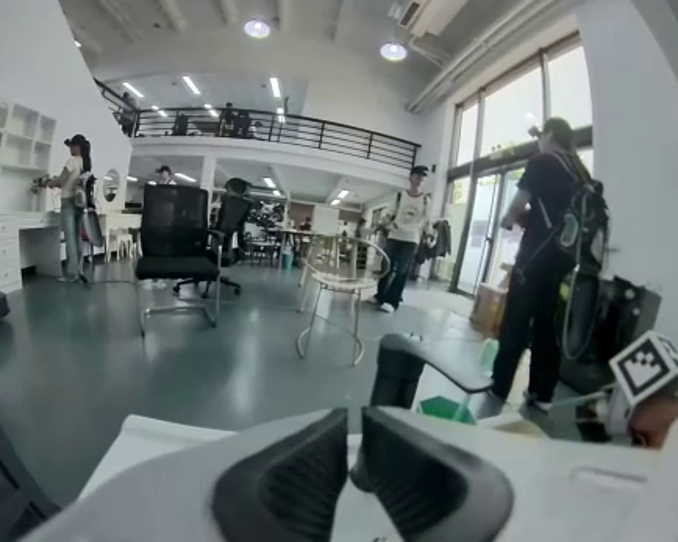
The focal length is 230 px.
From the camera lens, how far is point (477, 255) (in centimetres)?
386.3

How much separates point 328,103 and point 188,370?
6.207m

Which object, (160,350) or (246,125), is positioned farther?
(246,125)

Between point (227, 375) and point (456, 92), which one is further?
point (456, 92)

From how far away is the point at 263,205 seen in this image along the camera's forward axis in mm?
5307

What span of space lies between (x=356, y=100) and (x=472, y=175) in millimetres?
3416

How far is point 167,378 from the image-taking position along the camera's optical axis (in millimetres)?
903

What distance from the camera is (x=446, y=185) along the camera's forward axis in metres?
4.846

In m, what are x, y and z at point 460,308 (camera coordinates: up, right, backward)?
(-0.526, 1.753, -3.137)

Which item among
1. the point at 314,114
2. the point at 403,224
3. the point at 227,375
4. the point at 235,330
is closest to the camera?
the point at 227,375

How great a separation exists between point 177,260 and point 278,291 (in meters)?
1.386

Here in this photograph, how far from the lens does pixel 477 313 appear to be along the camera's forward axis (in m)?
2.597

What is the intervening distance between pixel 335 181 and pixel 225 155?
315.0cm

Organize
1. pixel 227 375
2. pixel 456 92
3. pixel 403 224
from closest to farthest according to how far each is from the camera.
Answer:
pixel 227 375 < pixel 403 224 < pixel 456 92

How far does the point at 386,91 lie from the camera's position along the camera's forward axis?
17.096 ft

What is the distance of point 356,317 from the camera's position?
1773 millimetres

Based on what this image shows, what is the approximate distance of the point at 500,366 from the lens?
1.106m

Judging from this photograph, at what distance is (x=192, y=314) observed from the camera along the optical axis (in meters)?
1.641

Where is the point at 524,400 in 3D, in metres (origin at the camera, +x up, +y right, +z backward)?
(-0.782, 1.141, -1.085)

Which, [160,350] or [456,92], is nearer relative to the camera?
[160,350]

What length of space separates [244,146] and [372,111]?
3198mm

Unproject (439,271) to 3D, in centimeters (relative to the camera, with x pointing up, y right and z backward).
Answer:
(2.0, 223.0, -496.4)

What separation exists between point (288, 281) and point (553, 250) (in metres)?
2.908
